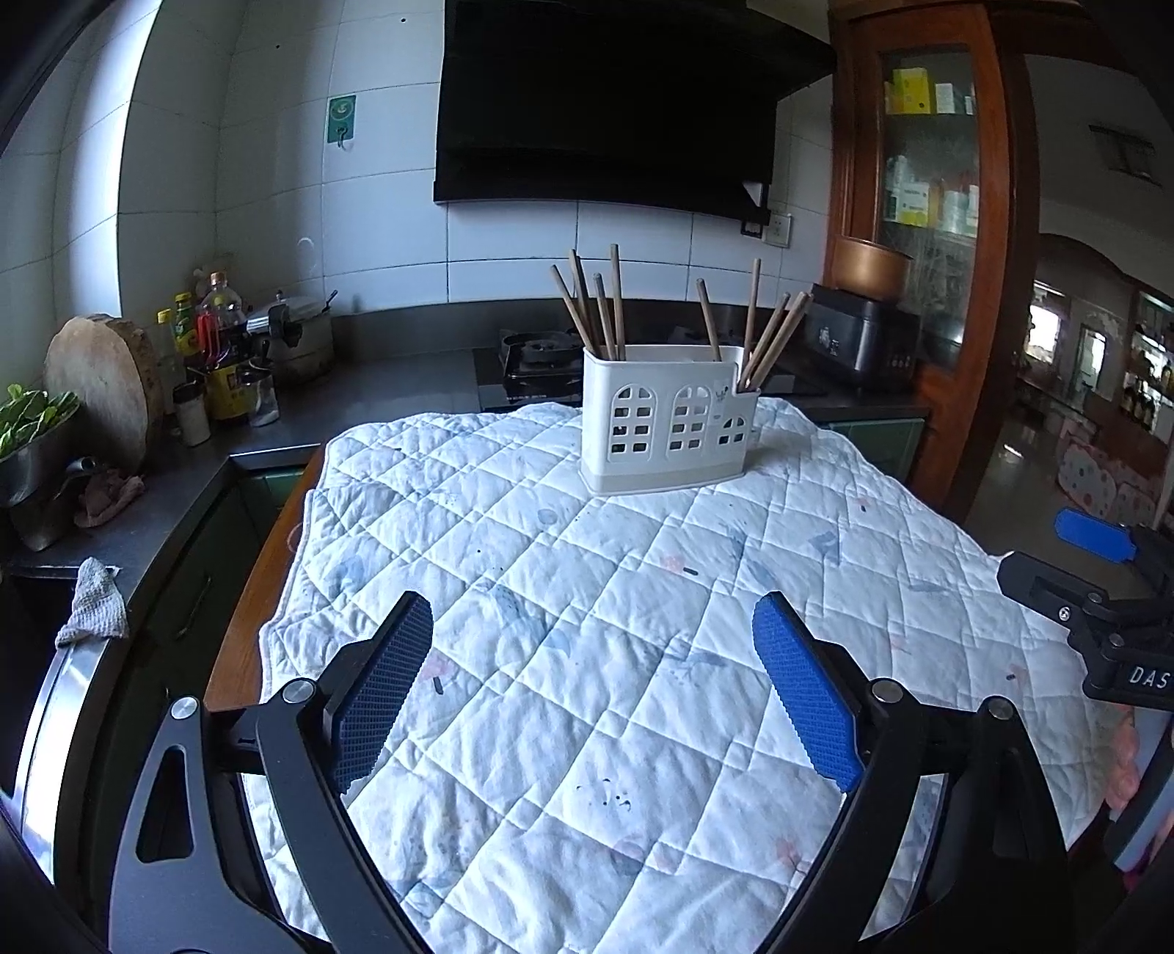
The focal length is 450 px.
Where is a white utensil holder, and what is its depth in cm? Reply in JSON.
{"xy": [666, 415], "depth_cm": 44.2}
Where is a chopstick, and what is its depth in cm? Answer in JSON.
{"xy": [711, 329], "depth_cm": 48.1}
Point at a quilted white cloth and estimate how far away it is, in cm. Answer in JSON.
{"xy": [593, 773], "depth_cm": 21.1}
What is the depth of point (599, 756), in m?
0.22
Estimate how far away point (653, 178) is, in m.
0.96
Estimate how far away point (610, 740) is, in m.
0.23
